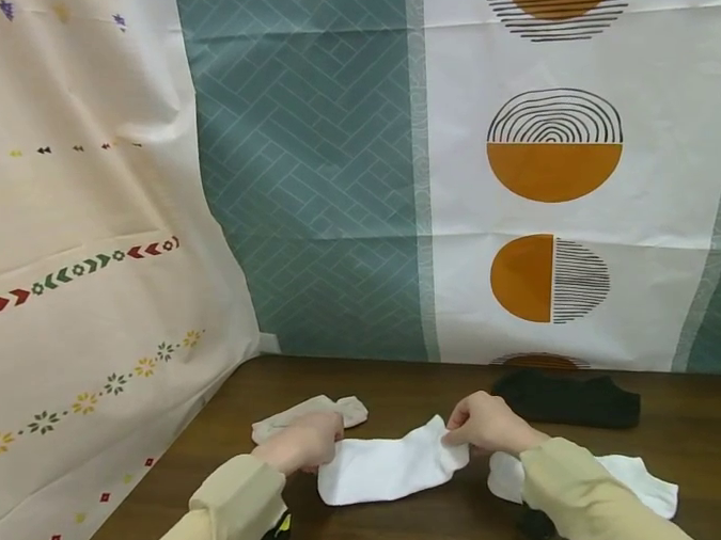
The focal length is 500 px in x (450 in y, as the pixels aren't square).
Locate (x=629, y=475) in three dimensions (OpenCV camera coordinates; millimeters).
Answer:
(279, 237, 506)

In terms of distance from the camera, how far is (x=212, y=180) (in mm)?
659

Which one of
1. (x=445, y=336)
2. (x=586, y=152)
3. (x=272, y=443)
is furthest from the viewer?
(x=445, y=336)

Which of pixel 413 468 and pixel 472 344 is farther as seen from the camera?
pixel 472 344

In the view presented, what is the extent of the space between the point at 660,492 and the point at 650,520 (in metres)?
0.198

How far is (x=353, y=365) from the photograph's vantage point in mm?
805

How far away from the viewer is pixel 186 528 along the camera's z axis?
1.284 ft

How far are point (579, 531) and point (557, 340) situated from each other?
34.7cm

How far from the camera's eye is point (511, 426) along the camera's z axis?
1.509 feet

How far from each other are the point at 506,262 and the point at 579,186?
141mm

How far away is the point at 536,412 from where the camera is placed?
620 mm

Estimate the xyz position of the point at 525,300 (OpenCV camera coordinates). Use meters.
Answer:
(0.223, 0.046, 0.661)

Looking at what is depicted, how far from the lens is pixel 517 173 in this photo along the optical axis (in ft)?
1.928

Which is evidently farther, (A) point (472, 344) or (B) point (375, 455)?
(A) point (472, 344)

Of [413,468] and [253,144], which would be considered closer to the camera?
[413,468]

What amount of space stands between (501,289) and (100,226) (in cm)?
49.2

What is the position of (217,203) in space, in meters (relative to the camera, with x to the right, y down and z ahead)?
(-0.184, -0.097, 0.678)

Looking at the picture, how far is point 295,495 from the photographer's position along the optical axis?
1.817ft

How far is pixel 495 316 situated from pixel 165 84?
0.517m

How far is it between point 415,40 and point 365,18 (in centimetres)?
6.3

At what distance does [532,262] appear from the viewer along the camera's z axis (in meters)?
0.629

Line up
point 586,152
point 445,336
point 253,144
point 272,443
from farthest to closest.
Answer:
point 445,336 → point 253,144 → point 586,152 → point 272,443

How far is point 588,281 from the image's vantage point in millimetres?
619
